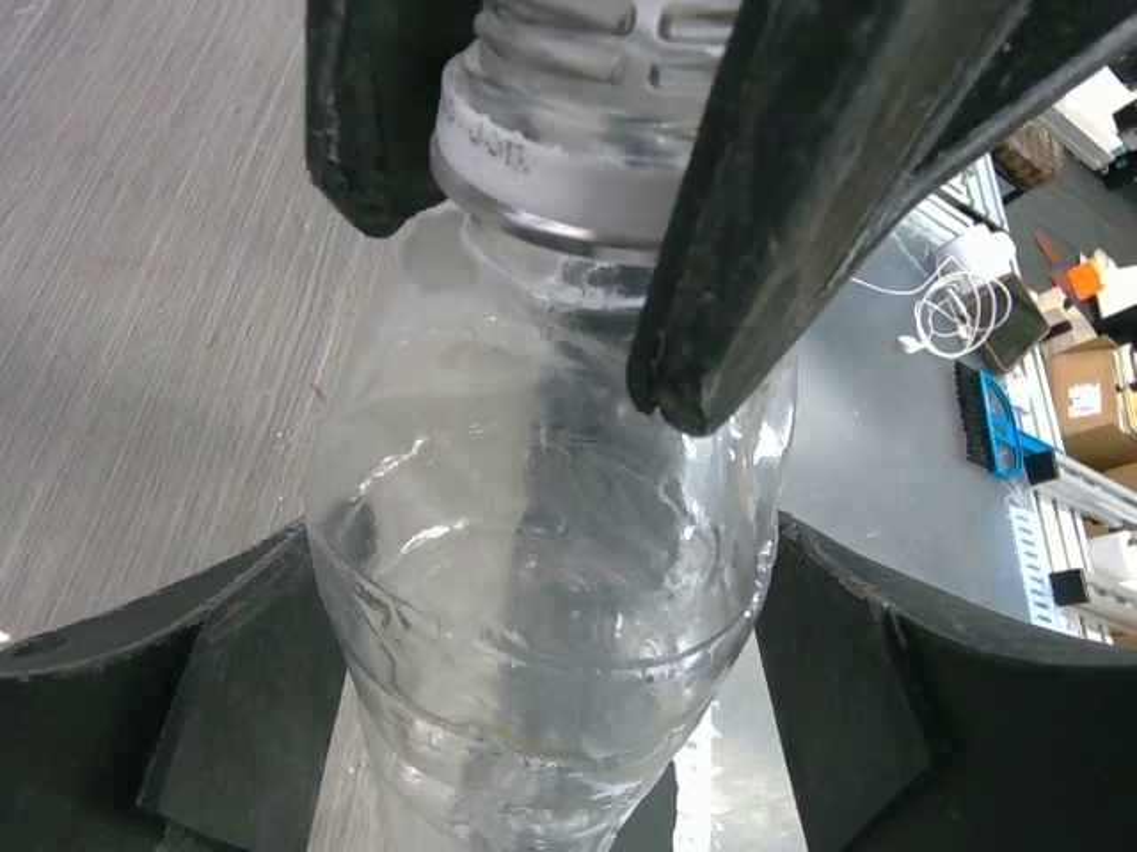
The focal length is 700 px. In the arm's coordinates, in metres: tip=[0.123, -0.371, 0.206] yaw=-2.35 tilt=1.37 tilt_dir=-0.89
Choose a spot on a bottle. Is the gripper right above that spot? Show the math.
Bottle: pixel (542, 560)
Spot straight below the gripper: (350, 647)
Offset right in the image ≈ -0.031 m (measured parallel to the ground, though from here the point appears right of the landing spot)
Offset up in the image ≈ -0.029 m (measured parallel to the ground, though from here the point appears above the landing spot)
Image right, in the arm's axes = (cos(yaw), sin(yaw)) = (cos(-2.35), sin(-2.35)) = (-0.703, -0.711)
Image up, in the arm's axes = (-sin(yaw), cos(yaw)) = (0.711, -0.703)
Move = offset right · image right + offset up · image up = -0.031 · (-0.703, -0.711) + (-0.029) · (0.711, -0.703) = (0.001, 0.042) m
Target = tip + move = (0.123, -0.371) + (0.001, 0.042) = (0.124, -0.329) m
Distance to move = √(0.001² + 0.042²) = 0.042 m
Lined up (within 0.02 m)? 0.042 ≥ 0.02, so no
